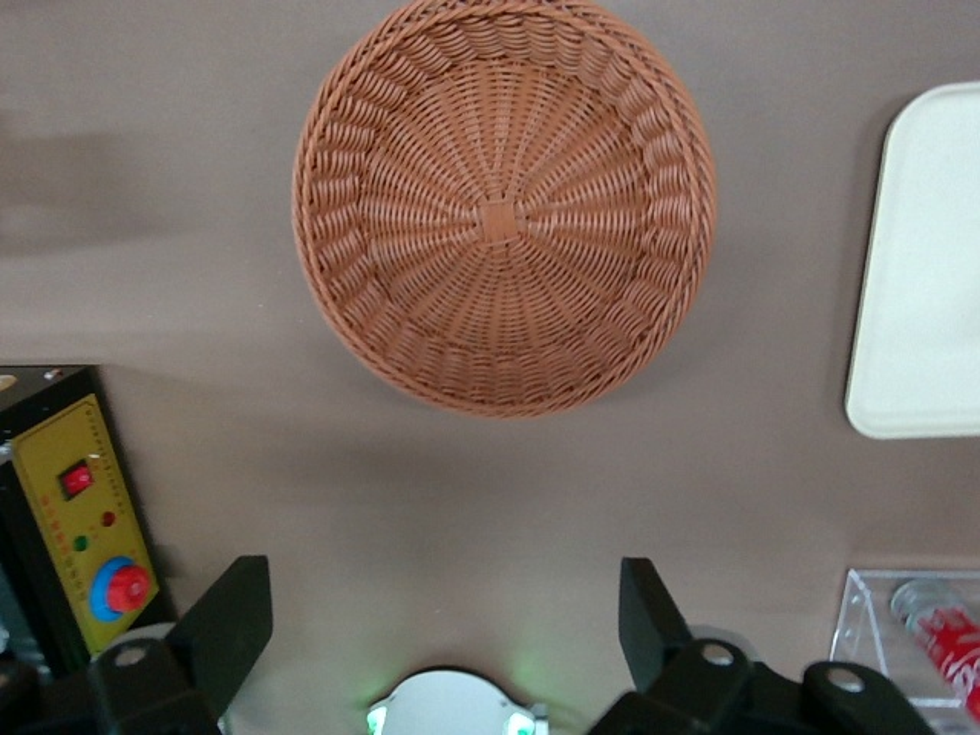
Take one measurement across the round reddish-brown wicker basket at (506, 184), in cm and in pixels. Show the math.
Physical size ≈ 28.6 cm
Edge pixels: (294, 208), (714, 208)
Size in the image = 714 − 294 = 420 px
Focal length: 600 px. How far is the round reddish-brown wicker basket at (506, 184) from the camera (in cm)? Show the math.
Distance from the camera = focal length × physical size ÷ size in the image = 600 × 28.6 ÷ 420 = 40.9 cm
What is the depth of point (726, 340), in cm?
48.2
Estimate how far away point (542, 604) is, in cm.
60.6
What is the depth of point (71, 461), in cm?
50.8
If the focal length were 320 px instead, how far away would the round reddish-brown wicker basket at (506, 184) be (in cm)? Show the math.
Distance from the camera = focal length × physical size ÷ size in the image = 320 × 28.6 ÷ 420 = 21.8 cm
